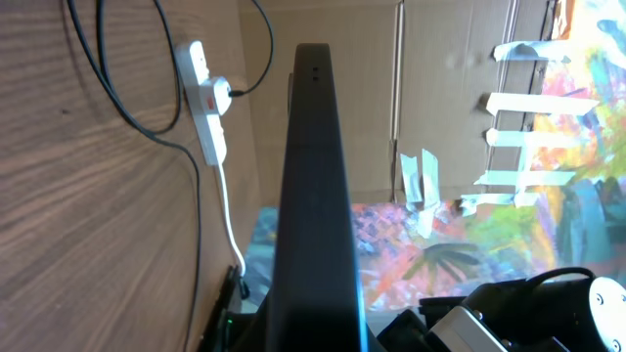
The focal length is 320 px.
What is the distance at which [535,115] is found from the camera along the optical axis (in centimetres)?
97.2

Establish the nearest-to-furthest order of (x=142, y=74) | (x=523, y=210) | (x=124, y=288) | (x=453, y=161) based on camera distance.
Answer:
(x=124, y=288)
(x=142, y=74)
(x=453, y=161)
(x=523, y=210)

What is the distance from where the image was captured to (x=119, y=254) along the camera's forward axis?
317mm

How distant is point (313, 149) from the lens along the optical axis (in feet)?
0.275

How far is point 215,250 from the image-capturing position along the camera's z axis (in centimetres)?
59.6

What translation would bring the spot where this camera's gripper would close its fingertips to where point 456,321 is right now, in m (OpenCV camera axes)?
(0.081, 0.047, 0.081)

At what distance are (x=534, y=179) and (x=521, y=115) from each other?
241 mm

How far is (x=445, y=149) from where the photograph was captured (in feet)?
3.330

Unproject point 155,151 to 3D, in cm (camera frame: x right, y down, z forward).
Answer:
(-19.8, -3.2, 39.4)

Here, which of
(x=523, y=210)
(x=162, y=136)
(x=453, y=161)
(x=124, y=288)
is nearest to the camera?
(x=124, y=288)

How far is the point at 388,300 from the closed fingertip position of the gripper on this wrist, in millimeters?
1305

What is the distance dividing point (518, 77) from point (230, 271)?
37.59 inches

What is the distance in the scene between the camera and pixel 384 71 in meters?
0.918

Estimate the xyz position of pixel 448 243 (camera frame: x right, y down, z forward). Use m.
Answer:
(0.496, 0.248, 1.169)

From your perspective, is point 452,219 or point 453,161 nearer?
point 453,161

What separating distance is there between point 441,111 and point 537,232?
616 millimetres

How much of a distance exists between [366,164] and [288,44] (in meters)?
0.437

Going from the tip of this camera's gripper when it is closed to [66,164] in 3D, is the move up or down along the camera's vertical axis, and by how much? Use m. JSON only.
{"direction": "up", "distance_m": 0.043}

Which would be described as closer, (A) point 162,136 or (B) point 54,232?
(B) point 54,232

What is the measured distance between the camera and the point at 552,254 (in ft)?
3.914

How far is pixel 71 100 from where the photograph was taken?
0.264 meters

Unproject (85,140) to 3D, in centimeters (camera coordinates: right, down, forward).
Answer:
(-20.1, -3.2, 27.7)

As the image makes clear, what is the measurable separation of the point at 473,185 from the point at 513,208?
0.185m

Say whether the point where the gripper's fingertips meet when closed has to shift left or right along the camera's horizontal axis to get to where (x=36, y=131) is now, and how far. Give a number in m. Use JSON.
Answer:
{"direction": "left", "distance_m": 0.201}

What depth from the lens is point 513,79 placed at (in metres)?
0.926

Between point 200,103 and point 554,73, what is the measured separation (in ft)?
3.270
